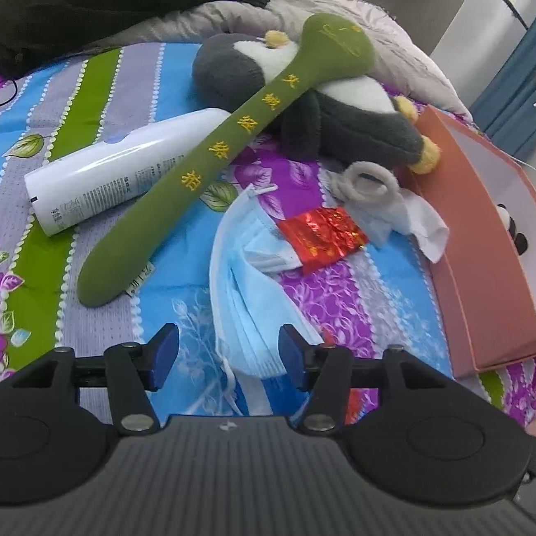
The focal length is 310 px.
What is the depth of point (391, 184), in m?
0.292
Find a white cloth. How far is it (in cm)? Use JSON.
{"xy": [427, 227], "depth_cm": 32.1}
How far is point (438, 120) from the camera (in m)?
0.314
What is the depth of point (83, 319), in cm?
20.6
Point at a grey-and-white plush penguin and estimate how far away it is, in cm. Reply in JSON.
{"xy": [346, 107], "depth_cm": 29.6}
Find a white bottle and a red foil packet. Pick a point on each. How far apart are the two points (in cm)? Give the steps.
White bottle: at (123, 173), depth ≈ 23.5 cm
Red foil packet: at (325, 235), depth ≈ 28.8 cm
Offset across the image ≈ 18.5 cm
Depth offset = 28.8 − 23.5 = 5.3 cm
Distance = √(offset across the image² + depth offset²) = √(18.5² + 5.3²) = 19.2 cm
